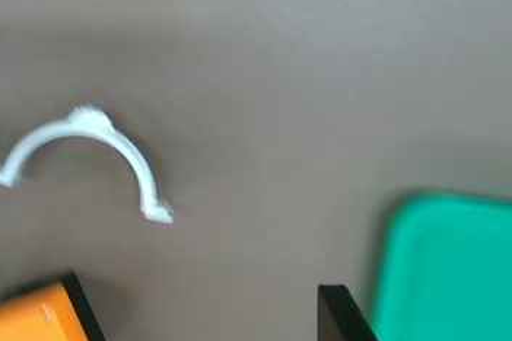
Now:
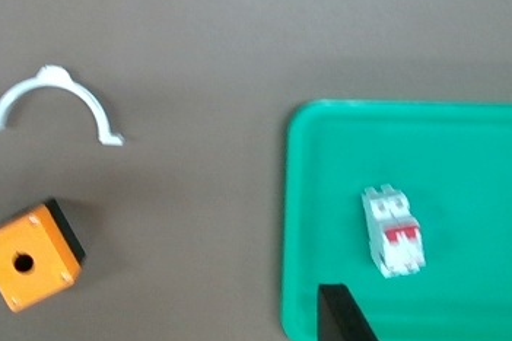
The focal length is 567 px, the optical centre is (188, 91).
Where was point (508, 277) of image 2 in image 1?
out of view
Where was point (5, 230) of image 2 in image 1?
[9, 315]
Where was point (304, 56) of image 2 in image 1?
[421, 130]
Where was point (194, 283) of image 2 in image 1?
out of view
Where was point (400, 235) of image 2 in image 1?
out of view
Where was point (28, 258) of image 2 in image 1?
out of view
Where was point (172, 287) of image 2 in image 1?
out of view
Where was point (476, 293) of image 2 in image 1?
out of view
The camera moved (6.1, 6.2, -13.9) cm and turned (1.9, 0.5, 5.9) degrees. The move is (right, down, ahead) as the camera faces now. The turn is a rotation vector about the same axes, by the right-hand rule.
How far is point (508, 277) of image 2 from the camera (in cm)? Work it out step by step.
Match in image 1: out of view, so can't triangulate
Depth ≈ 58.6 cm
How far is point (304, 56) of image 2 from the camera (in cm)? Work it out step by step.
Match in image 1: (421, 130)
Lens distortion: small
Without the rotation = (421, 130) rotated by (-1.9, -0.5, -5.9) degrees = (419, 125)
Shift in x = 419 - 304 = 115 px
Pixels from centre = 419 - 188 = 231 px
Depth = (focal length · move right - pixels from centre · move ahead) / shift = (567 · 6.1 - 231 · (-13.9)) / 115 = (3458.7 - (-3210.9)) / 115 = 6669.6 / 115 = 58.0 cm
